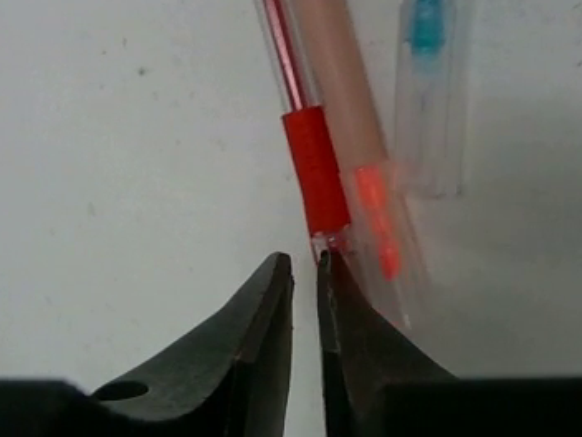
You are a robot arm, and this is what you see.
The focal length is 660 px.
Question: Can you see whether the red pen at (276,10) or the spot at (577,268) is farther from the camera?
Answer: The red pen at (276,10).

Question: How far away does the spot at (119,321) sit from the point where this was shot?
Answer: Roughly 0.229 meters.

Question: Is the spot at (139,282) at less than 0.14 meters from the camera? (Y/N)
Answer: N.

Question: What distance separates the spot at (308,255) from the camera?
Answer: Roughly 0.171 meters.

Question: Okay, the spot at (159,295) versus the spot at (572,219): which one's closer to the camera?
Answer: The spot at (572,219).

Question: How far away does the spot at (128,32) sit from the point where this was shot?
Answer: Roughly 0.193 meters.

